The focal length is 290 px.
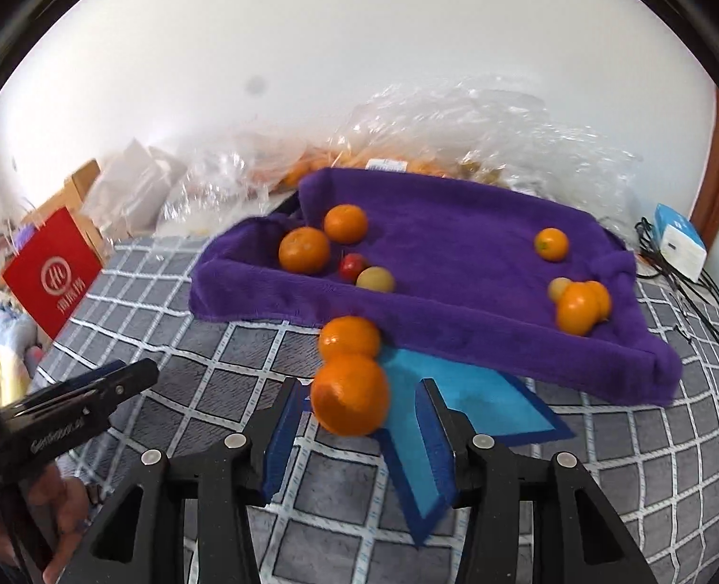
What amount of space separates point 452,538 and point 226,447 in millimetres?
110

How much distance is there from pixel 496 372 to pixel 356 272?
4.64 inches

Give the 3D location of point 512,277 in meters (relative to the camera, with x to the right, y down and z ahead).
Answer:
(0.127, -0.013, 0.220)

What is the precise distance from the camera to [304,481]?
121mm

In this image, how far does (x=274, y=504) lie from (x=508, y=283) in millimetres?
223

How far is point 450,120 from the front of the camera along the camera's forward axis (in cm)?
33.9

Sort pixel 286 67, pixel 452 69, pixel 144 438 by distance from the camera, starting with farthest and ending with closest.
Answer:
1. pixel 286 67
2. pixel 452 69
3. pixel 144 438

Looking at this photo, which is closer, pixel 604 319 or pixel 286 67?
pixel 604 319

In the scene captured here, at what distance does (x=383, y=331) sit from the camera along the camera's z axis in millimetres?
174

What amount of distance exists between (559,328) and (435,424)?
0.14 meters

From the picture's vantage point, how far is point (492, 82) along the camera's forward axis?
0.31 metres

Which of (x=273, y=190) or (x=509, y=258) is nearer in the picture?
(x=509, y=258)

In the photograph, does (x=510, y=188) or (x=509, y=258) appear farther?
(x=510, y=188)

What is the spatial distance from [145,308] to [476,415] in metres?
0.29

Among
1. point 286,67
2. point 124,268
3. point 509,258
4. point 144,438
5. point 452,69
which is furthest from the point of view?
point 286,67

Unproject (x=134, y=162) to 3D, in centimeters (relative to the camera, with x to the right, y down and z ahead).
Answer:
(-40.6, -24.4, 37.3)

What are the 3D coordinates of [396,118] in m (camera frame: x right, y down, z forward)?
(0.051, -0.241, 0.350)

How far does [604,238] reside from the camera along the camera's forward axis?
0.707ft

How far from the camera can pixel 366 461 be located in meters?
0.13

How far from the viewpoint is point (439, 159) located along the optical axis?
0.35 meters

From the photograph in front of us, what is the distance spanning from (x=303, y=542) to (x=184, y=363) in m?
0.14

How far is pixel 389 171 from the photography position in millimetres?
318

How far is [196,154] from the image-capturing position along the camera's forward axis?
344 mm
